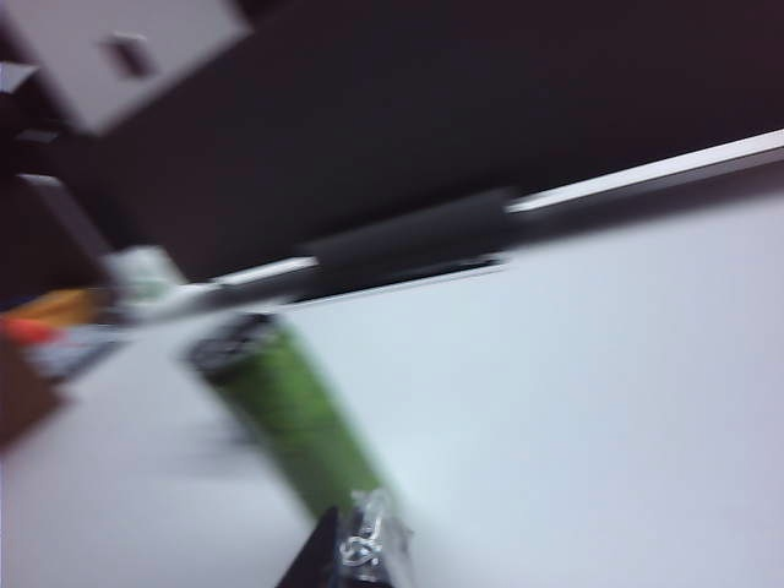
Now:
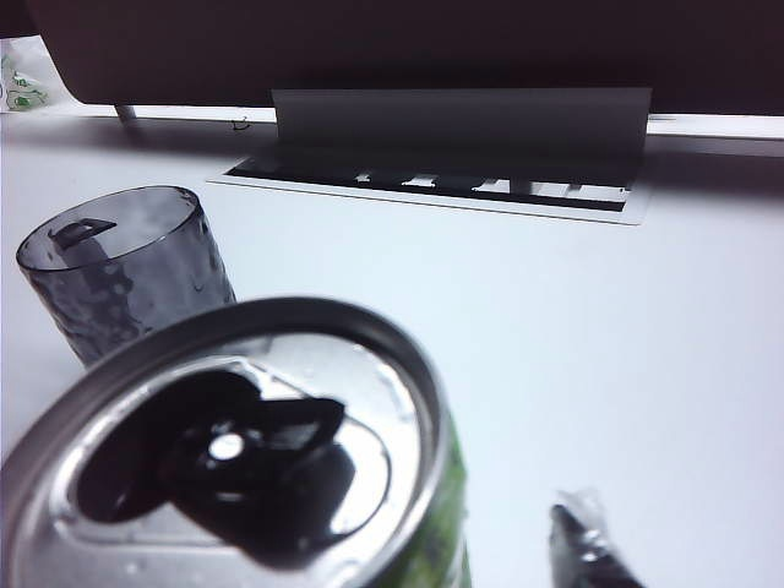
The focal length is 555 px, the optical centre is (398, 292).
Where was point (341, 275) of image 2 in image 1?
[342, 341]
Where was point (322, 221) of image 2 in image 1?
[336, 315]
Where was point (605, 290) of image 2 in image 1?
[475, 310]
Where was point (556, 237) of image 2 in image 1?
[460, 288]
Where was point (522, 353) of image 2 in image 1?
[425, 352]
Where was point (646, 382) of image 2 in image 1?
[478, 349]
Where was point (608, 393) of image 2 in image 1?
[459, 359]
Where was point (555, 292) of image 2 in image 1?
[450, 318]
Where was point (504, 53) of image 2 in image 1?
[427, 187]
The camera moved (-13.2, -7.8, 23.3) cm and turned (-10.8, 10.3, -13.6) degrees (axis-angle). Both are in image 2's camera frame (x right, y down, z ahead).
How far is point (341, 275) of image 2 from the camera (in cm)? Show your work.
Same point in image 1: (342, 341)
Lens distortion: small
Corrected for the turn = (342, 341) rotated by (10.8, -10.3, 13.6) degrees = (241, 209)
Parallax in x = 241 - 341 = -100 px
Pixels from centre = 241 - 398 = -157 px
Depth = (focal length × move right - pixels from centre × move ahead) / parallax = (555 × (-13.2) - (-157) × 23.3) / (-100) = (-7326 - (-3658.1)) / (-100) = -3667.9 / (-100) = 36.7 cm
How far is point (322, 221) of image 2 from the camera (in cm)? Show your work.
Same point in image 1: (336, 315)
Lens distortion: small
Corrected for the turn = (336, 315) rotated by (10.8, -10.3, 13.6) degrees = (240, 181)
Parallax in x = 240 - 322 = -82 px
Pixels from centre = 240 - 398 = -158 px
Depth = (focal length × move right - pixels from centre × move ahead) / parallax = (555 × (-13.2) - (-158) × 23.3) / (-82) = (-7326 - (-3681.4)) / (-82) = -3644.6 / (-82) = 44.4 cm
